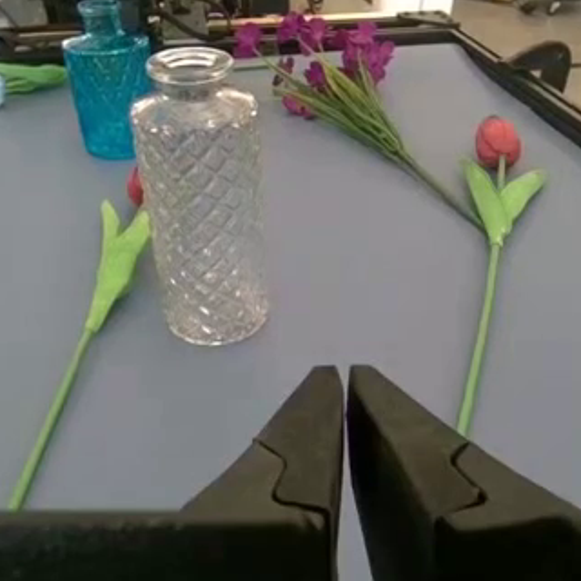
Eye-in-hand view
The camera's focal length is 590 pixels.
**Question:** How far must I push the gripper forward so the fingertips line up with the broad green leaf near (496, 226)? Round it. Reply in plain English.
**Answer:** Roughly 26 cm.

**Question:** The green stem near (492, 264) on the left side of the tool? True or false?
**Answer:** False

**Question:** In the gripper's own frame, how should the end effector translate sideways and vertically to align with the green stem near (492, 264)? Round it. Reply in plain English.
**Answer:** The gripper should go 11 cm right and 5 cm down.

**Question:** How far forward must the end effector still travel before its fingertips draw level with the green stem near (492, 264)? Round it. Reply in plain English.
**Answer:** 23 cm along the approach axis.

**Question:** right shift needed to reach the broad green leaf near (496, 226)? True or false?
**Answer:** True

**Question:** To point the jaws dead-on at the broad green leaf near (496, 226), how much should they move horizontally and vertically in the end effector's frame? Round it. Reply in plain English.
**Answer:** Go 12 cm right and 3 cm down.

